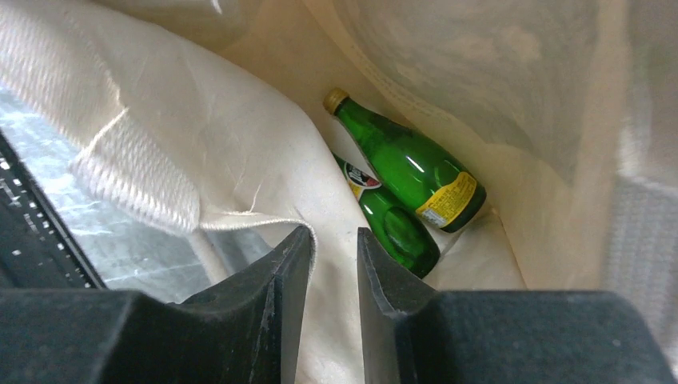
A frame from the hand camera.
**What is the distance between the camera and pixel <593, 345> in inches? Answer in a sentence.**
It's about 1.2 inches away.

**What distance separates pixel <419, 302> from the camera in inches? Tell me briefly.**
About 2.9 inches.

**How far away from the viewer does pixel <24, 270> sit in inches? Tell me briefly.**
Approximately 11.3 inches.

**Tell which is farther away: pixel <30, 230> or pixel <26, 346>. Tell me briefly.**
Pixel <30, 230>.

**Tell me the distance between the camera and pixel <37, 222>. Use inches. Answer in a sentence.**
It's 11.6 inches away.

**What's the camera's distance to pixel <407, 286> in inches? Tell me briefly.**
Depth: 3.3 inches.

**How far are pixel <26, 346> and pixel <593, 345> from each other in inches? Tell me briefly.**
Best guess: 2.0 inches.

